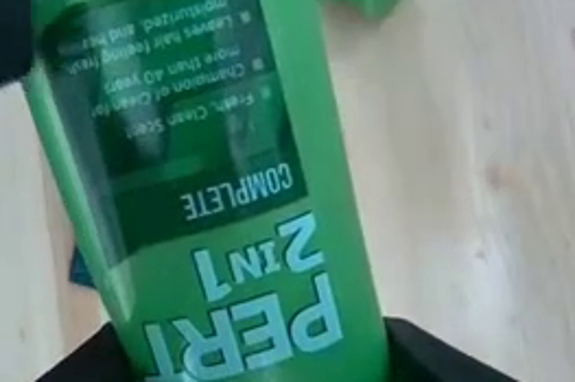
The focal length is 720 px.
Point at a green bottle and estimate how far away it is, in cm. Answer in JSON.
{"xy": [178, 81], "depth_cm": 7.9}
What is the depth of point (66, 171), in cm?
8.6
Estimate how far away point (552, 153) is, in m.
0.252
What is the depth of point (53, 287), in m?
0.366
